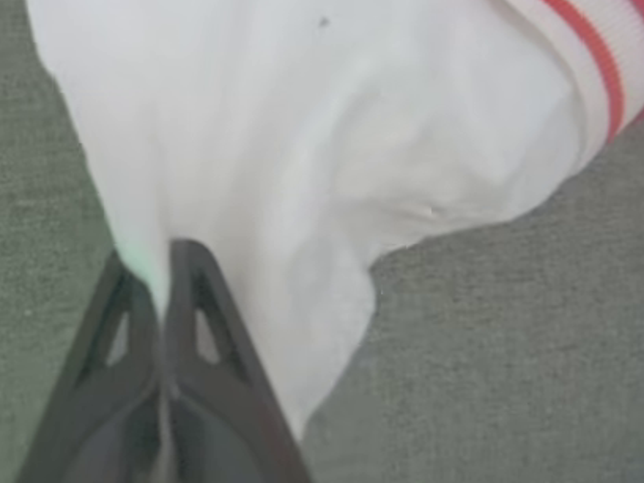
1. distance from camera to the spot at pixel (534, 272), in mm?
167 mm
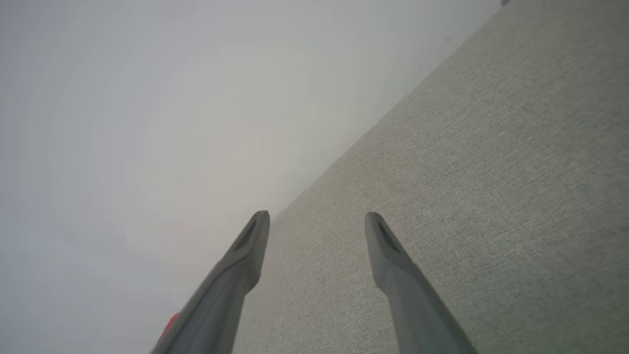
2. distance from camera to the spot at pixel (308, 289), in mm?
265 mm
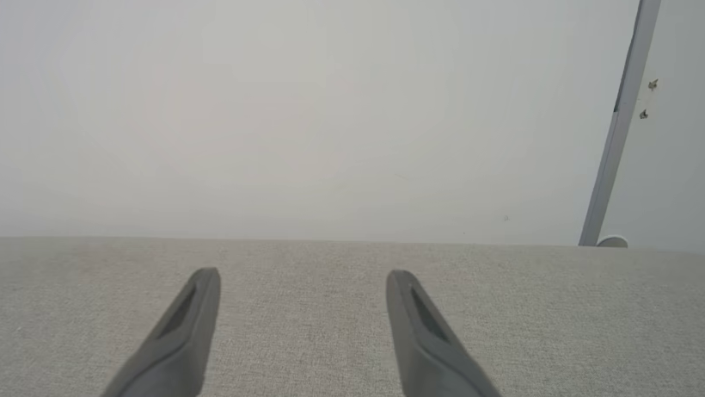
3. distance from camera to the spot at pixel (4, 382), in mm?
254 mm
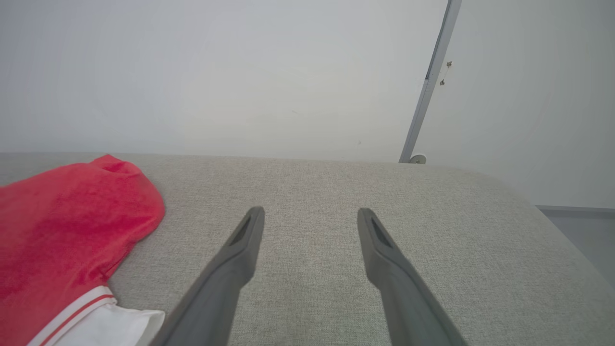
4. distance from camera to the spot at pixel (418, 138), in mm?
580 mm
